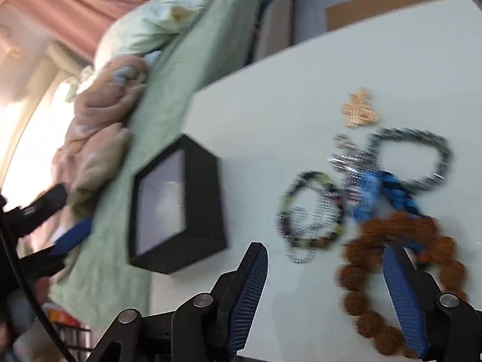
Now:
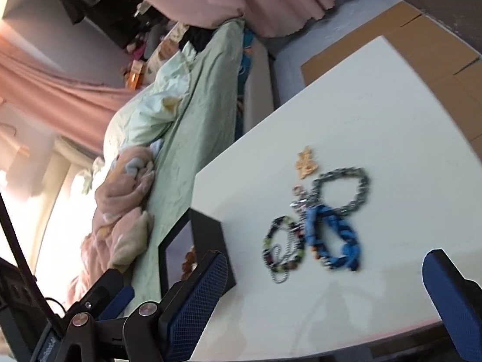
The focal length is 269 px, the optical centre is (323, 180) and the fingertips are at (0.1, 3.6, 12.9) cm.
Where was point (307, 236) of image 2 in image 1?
[361, 210]
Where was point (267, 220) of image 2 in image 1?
[287, 169]
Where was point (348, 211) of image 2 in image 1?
[419, 189]
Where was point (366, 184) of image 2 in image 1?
[449, 160]
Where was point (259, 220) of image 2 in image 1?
[273, 166]
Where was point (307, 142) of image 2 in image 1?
[361, 84]
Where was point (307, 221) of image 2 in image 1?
[369, 192]
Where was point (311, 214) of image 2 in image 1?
[375, 182]
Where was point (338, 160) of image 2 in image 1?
[403, 118]
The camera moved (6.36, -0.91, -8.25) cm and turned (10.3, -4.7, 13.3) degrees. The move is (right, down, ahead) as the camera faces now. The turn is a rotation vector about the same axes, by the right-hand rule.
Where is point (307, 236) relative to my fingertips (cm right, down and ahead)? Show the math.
Match in image 1: (361, 210)
Lens distortion: small
With the camera's turn undone = (361, 210) rotated by (-10.3, 4.7, -13.3) degrees = (397, 248)
Disparity in x = 397 - 307 = 90 px
Pixels from centre = 397 - 323 = 74 px
Depth = (focal length * move right - pixels from centre * move ahead) / disparity = (269 * 6.36 - 74 * (-8.25)) / 90 = (1710.84 - (-610.5)) / 90 = 2321.34 / 90 = 25.8 cm
Right of the camera = (x - centre x) * depth / focal length = (307 - 323) * 25.8 / 269 = -1.5 cm
Down from the camera = (y - centre y) * depth / focal length = (236 - 180) * 25.8 / 269 = 5.4 cm
From the fingertips = (right, down, depth) - fingertips = (-1.5, 5.4, 25.8) - (0.1, 3.6, 12.9) = (-1.6, 1.8, 12.9) cm
If I closed now, would that point be between the fingertips? no
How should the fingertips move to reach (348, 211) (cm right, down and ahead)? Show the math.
Match in image 1: (419, 189)
Lens distortion: small
With the camera's turn undone = (419, 189) rotated by (-10.3, 4.7, -13.3) degrees = (451, 213)
Disparity in x = 451 - 348 = 103 px
Pixels from centre = 451 - 323 = 128 px
Depth = (focal length * move right - pixels from centre * move ahead) / disparity = (269 * 6.36 - 128 * (-8.25)) / 103 = (1710.84 - (-1056)) / 103 = 2766.84 / 103 = 26.9 cm
Right of the camera = (x - centre x) * depth / focal length = (348 - 323) * 26.9 / 269 = 2.5 cm
Down from the camera = (y - centre y) * depth / focal length = (211 - 180) * 26.9 / 269 = 3.1 cm
From the fingertips = (right, down, depth) - fingertips = (2.5, 3.1, 26.9) - (0.1, 3.6, 12.9) = (2.4, -0.5, 14.0) cm
If I closed now, would that point be between the fingertips? no
